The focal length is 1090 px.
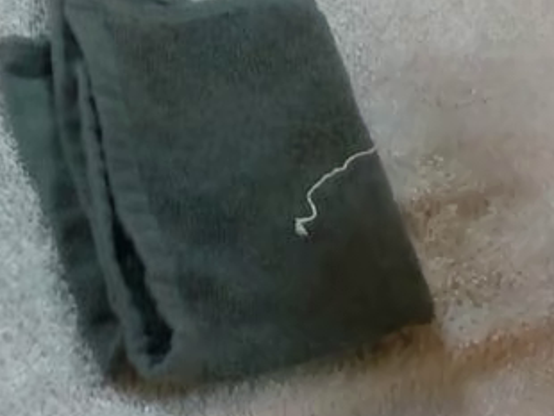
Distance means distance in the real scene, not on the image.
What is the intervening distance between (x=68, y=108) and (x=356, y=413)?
0.157 meters

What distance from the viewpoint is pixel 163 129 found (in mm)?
377

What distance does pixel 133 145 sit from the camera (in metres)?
0.367

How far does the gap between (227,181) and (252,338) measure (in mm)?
57

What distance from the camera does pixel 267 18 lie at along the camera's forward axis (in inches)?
16.57

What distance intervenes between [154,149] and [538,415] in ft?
0.714

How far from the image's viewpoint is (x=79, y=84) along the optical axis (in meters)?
0.358

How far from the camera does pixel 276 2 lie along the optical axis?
1.400ft

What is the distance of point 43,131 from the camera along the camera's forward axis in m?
0.351

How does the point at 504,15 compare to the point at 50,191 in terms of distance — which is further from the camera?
the point at 504,15

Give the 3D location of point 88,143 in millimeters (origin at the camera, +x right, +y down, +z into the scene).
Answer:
(-61, -21, 354)

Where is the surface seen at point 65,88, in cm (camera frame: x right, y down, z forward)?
(-6.9, -3.9, 35.6)

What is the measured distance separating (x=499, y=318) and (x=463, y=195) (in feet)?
0.186

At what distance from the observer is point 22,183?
0.338 metres

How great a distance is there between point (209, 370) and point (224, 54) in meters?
0.117

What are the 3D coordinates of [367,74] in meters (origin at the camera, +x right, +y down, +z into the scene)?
(0.038, -0.056, 0.458)

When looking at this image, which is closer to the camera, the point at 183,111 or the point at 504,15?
the point at 183,111

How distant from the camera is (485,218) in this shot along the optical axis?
490mm

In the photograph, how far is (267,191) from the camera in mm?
399

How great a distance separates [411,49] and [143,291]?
0.195 m

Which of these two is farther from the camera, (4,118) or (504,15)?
(504,15)
